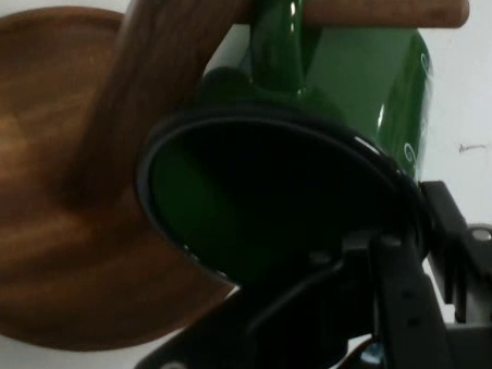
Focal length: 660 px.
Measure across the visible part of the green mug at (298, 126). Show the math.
Physical size ≈ 6.6 cm
Opposite edges: (217, 69), (419, 211)
Size in pixels = √((419 − 217)² + (211 − 69)²) = 247 px
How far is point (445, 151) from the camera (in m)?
0.379
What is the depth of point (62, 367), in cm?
24.0
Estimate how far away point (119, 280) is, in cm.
25.1
